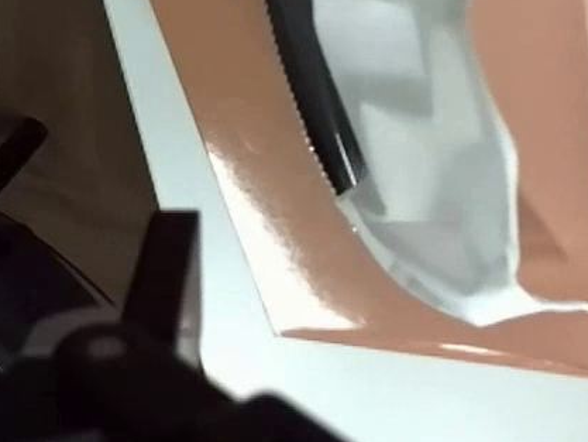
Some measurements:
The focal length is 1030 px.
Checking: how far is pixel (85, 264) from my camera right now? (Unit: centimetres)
Approx. 193.7 centimetres
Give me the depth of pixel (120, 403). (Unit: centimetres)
Approx. 10.7 centimetres
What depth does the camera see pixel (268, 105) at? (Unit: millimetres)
Approx. 278 millimetres
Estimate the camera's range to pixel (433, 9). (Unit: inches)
Approx. 6.5 inches
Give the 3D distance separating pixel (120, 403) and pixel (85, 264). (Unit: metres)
Approx. 1.869 metres
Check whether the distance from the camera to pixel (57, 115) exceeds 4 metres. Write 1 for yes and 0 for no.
0
